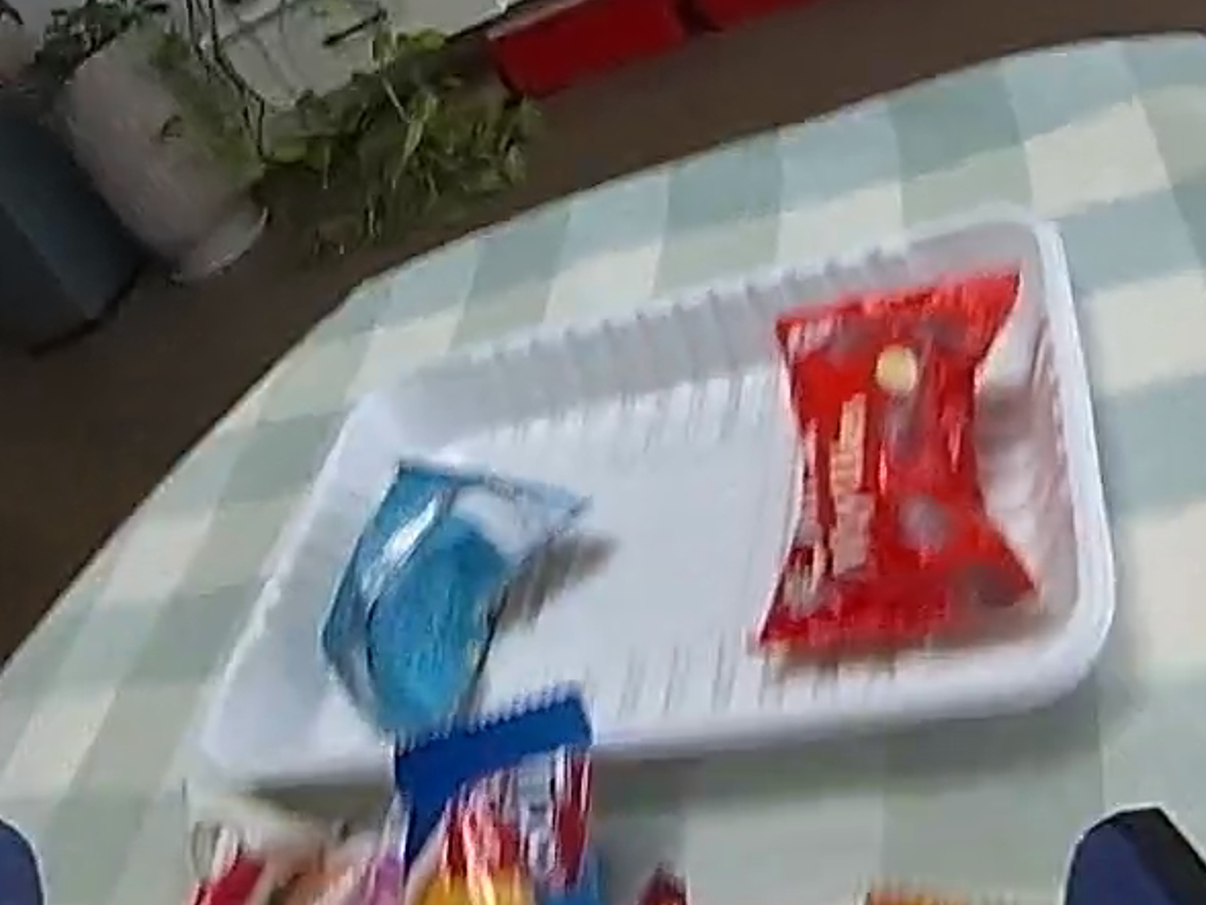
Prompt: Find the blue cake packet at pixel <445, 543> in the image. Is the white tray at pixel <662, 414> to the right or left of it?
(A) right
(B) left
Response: (A)

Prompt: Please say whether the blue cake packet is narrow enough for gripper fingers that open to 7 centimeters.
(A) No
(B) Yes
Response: (B)

